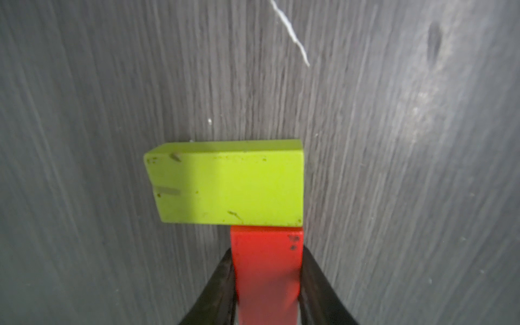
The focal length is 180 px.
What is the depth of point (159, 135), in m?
0.078
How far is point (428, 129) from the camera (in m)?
0.067
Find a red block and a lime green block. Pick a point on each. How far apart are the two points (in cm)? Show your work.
Red block: at (267, 267), depth ≈ 7.8 cm
Lime green block: at (225, 182), depth ≈ 6.8 cm
Offset in the image plane ≈ 3.9 cm
Depth offset = 7.8 - 6.8 = 1.0 cm
Total distance = sqrt(offset in the image plane^2 + depth offset^2) = sqrt(3.9^2 + 1.0^2) = 4.0 cm
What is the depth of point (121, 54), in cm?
6.9
